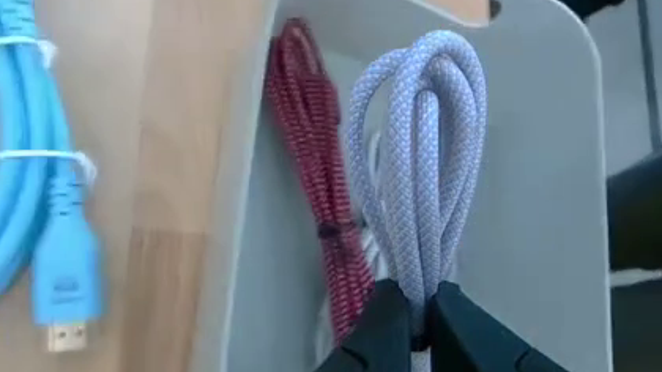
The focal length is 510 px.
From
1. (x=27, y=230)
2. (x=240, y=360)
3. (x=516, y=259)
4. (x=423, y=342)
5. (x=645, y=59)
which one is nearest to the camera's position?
(x=423, y=342)

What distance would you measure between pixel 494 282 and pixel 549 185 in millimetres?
51

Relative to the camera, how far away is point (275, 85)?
0.203 meters

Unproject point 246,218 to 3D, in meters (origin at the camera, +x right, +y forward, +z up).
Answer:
(-0.031, 0.194, -0.012)

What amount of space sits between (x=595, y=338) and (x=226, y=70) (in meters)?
0.181

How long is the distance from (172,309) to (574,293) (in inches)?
6.03

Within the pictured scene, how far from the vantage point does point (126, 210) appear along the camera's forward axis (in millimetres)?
190

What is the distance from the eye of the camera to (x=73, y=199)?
16.9 centimetres

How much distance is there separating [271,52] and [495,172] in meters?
0.117

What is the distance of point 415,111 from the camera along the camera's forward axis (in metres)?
0.098

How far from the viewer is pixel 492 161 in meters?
0.244

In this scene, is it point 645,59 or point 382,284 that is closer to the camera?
point 382,284

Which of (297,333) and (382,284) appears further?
(297,333)

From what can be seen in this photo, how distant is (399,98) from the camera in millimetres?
96

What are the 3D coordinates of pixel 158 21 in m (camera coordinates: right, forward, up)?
(-0.069, 0.212, 0.066)

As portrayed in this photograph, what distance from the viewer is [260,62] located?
163 mm

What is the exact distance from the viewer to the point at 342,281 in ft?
0.627

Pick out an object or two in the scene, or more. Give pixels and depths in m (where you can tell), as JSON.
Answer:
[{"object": "pale looped cable", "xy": [421, 144]}, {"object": "white tray", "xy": [550, 223], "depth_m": 0.207}]
